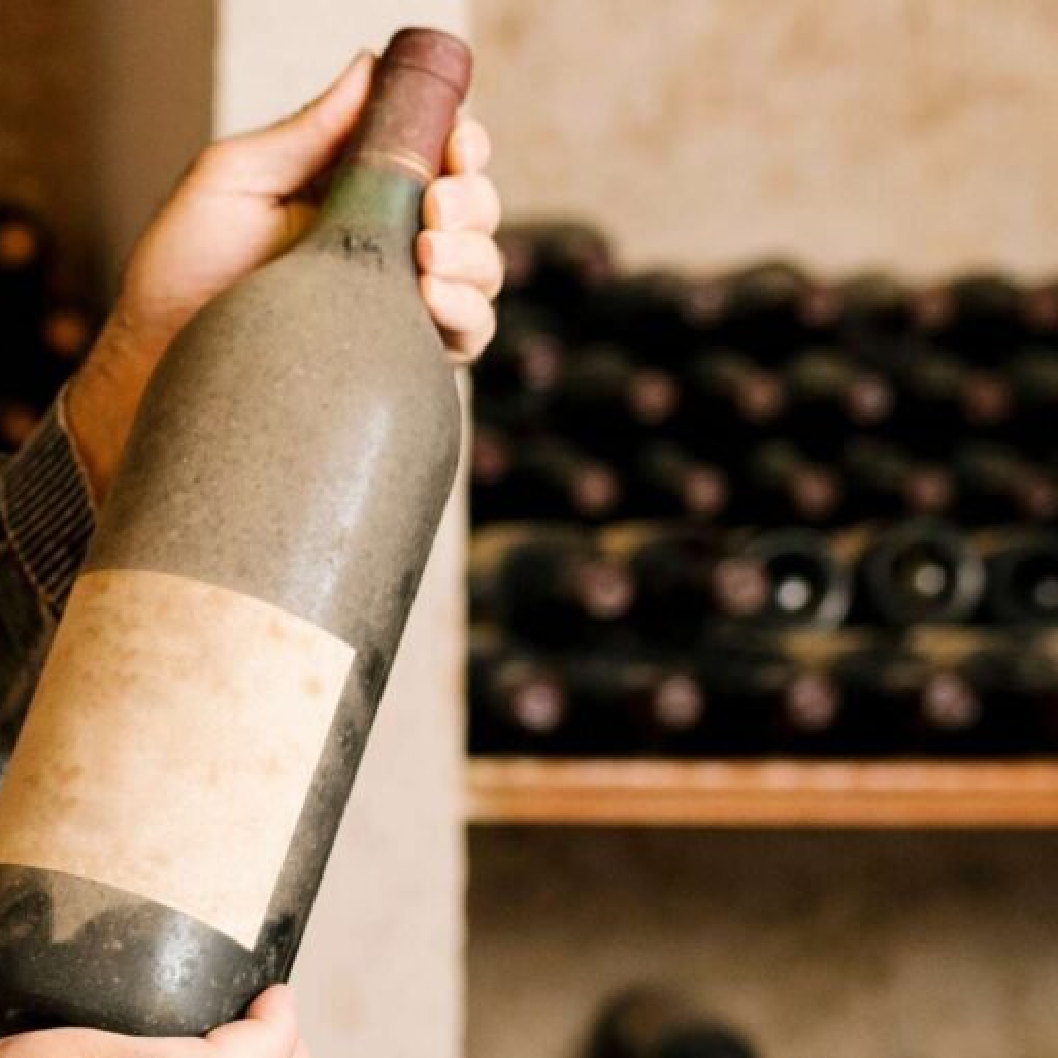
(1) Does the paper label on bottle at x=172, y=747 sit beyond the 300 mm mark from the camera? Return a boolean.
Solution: True
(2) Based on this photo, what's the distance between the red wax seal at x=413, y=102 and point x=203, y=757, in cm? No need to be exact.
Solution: 25 cm.
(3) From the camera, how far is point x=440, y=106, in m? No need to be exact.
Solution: 0.85 m.
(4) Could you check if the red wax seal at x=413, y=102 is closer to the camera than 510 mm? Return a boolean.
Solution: False
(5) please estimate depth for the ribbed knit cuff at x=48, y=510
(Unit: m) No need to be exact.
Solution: 0.96 m.
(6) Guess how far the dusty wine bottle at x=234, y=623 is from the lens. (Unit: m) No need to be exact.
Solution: 0.74 m.
